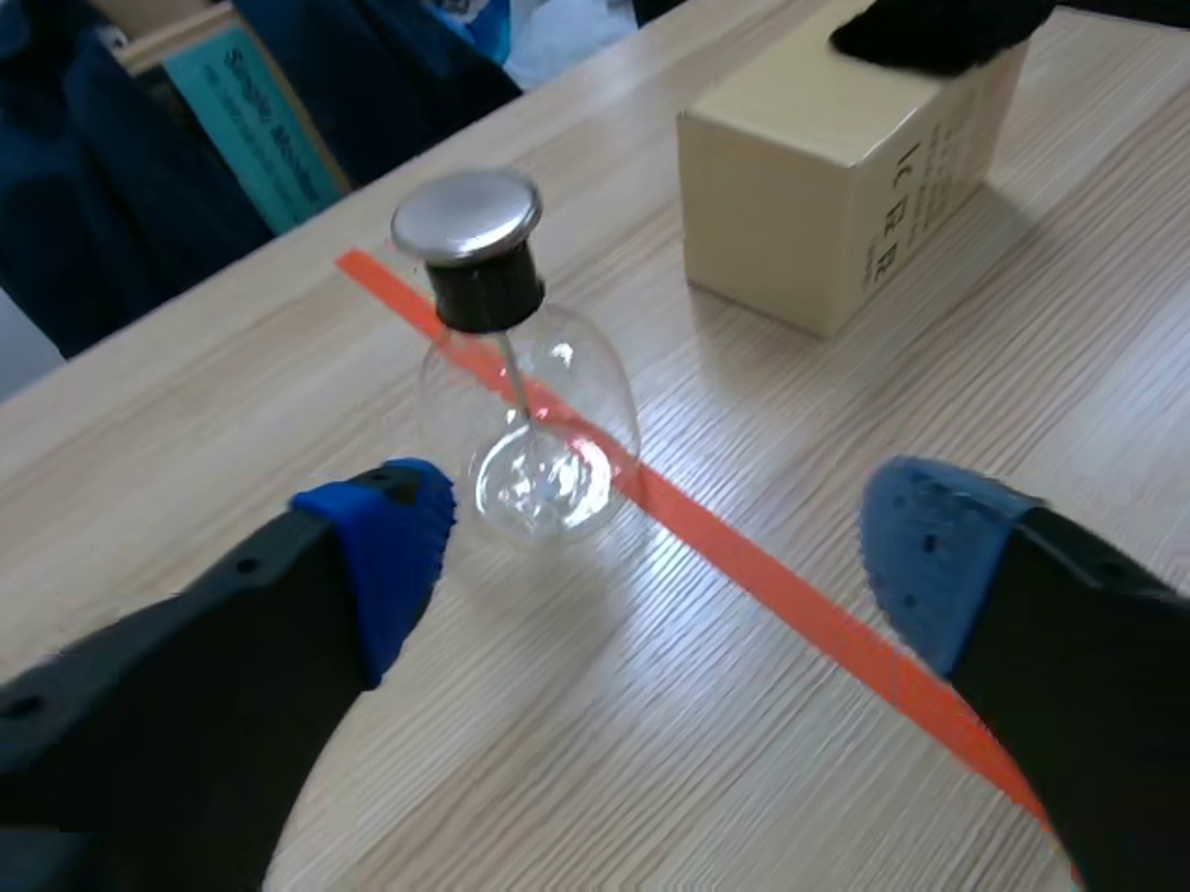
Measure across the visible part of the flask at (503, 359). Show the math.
Real size: about 7.6 cm
Opposite edges: (419, 395), (592, 323)
Apparent size = sqrt((592 - 419)^2 + (395 - 323)^2) = 187 px
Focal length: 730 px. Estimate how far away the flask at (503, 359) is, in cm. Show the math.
Depth = focal length * real size / apparent size = 730 * 7.6 / 187 = 29.7 cm
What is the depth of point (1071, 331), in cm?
35.9
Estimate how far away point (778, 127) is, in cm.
32.3
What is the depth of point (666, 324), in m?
0.404
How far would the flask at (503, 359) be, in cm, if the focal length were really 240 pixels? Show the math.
Depth = focal length * real size / apparent size = 240 * 7.6 / 187 = 9.8 cm
